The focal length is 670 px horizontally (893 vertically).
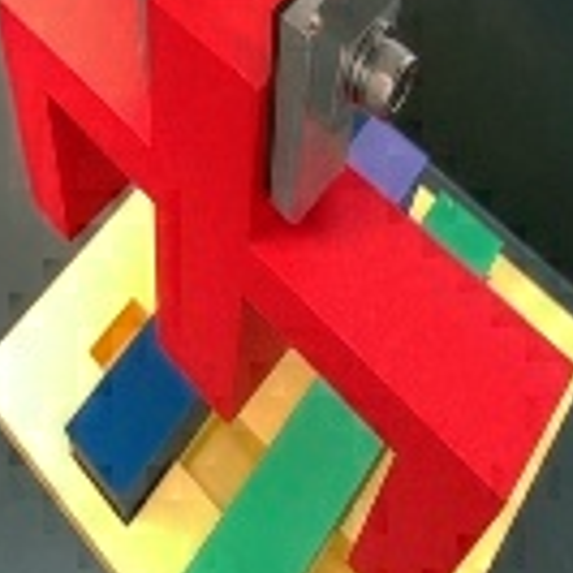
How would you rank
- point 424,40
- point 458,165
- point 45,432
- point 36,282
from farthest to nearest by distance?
point 458,165 → point 424,40 → point 36,282 → point 45,432

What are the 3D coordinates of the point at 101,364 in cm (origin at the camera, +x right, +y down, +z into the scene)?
(-9.9, 3.1, 35.2)

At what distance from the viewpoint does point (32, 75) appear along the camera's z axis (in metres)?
0.182

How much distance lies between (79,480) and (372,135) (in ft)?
0.598

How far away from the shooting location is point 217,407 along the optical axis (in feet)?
0.659

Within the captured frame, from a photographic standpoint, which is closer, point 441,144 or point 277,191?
point 277,191

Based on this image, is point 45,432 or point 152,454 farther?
point 45,432

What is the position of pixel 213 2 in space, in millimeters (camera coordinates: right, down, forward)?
(-15, -43, 132)

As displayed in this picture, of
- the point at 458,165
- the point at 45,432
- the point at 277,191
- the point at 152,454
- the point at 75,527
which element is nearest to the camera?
the point at 277,191

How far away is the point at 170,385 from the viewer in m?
0.305

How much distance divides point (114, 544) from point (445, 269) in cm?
21.0

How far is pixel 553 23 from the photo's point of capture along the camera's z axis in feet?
1.220

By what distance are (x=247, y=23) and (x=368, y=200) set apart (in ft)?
0.147

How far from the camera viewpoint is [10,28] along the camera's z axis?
178 mm

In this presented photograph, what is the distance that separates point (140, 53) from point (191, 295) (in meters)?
0.048

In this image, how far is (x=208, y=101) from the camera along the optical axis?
133mm

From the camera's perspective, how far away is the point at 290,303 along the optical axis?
148 millimetres

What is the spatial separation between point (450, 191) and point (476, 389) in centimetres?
34.1

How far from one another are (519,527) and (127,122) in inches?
12.14

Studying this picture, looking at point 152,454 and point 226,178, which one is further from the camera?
point 152,454

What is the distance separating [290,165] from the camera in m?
0.131

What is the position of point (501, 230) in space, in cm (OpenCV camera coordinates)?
(14.0, -2.8, 46.0)

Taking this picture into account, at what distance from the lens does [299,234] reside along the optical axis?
0.496ft
